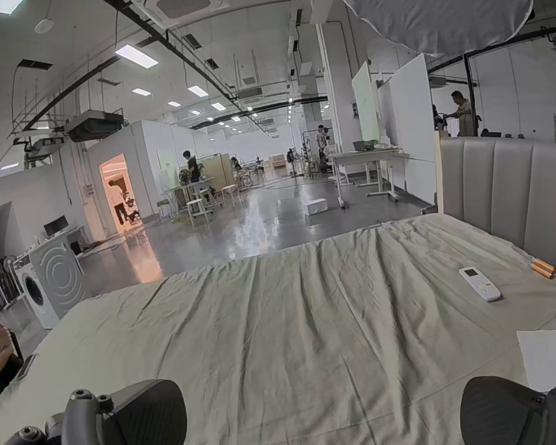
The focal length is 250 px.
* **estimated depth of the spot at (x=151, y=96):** 6.48 m
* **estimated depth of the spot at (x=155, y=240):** 4.53 m
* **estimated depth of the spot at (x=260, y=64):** 6.72 m
